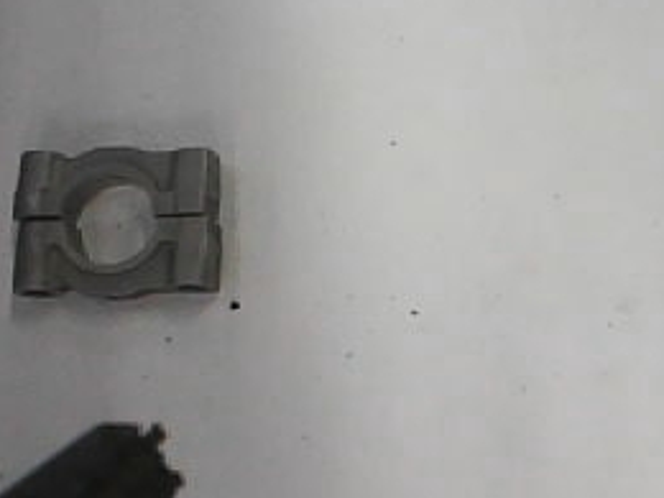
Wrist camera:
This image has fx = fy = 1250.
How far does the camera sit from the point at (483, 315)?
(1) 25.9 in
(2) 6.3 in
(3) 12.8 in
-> 3
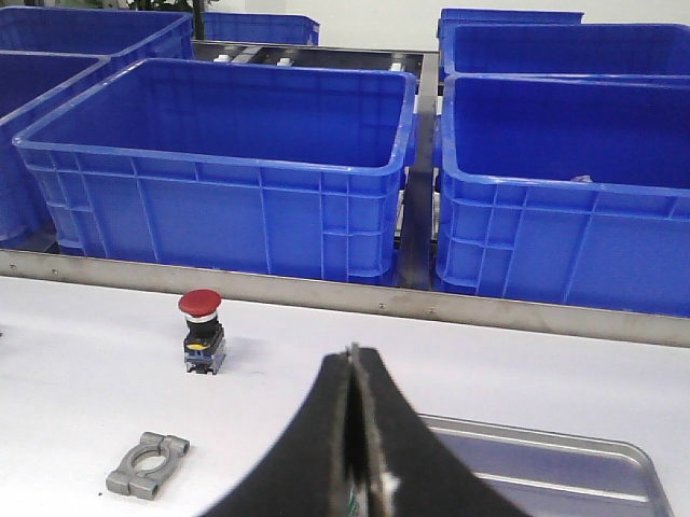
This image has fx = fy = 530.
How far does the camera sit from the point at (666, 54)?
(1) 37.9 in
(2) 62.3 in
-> 1
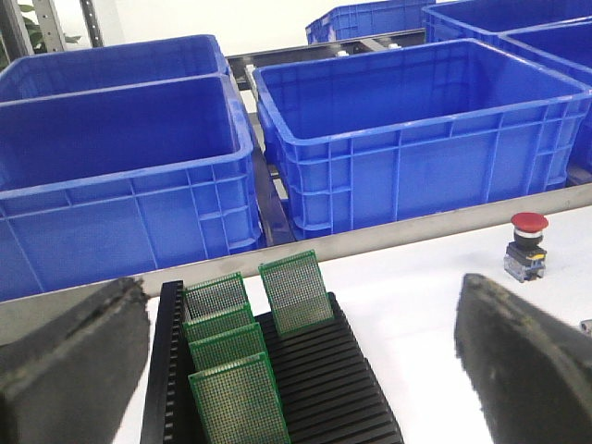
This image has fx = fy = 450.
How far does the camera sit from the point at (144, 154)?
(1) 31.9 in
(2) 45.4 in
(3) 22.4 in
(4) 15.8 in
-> 1
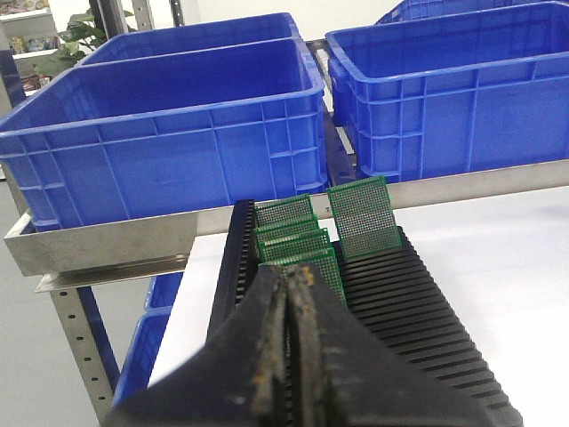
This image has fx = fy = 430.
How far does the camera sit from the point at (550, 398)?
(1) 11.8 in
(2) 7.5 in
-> 1
